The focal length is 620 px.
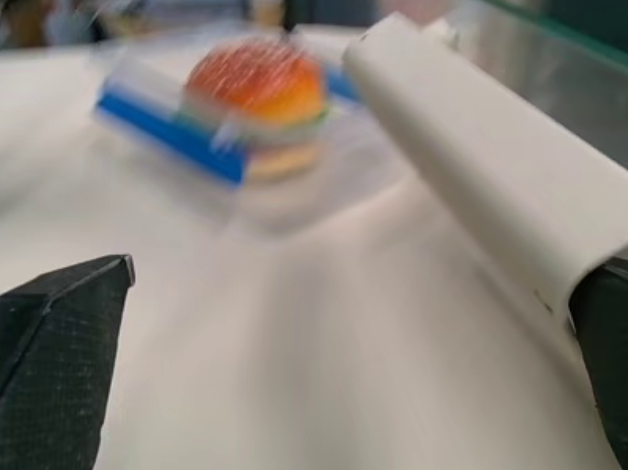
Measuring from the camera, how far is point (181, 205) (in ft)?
1.27

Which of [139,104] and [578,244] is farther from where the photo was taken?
[139,104]

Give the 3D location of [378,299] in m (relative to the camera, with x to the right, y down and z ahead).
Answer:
(0.032, 0.032, 0.305)

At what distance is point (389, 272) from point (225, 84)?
0.15 metres

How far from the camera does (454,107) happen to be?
0.14m

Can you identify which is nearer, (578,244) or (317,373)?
(578,244)

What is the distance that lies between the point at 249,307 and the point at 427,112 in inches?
6.98

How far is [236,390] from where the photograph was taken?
0.25m

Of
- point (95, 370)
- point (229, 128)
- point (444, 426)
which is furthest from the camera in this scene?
point (229, 128)

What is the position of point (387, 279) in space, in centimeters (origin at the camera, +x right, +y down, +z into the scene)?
(3.8, 2.3, 32.1)

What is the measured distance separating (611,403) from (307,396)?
0.18 meters

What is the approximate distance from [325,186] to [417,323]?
13.3 cm

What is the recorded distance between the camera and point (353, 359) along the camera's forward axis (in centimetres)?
26.8

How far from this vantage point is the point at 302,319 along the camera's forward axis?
29.2 cm

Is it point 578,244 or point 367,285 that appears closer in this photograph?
point 578,244

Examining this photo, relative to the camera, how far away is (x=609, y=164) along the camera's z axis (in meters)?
0.11

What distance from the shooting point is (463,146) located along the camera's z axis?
5.07 inches

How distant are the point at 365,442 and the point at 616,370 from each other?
16.1 cm

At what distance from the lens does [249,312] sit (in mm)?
297

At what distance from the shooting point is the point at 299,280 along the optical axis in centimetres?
32.0

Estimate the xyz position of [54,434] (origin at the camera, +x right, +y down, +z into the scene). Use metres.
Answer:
(-0.030, 0.023, 0.071)

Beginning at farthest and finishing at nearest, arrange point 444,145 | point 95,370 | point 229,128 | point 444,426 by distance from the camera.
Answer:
point 229,128 → point 444,426 → point 444,145 → point 95,370

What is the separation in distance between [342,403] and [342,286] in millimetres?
80
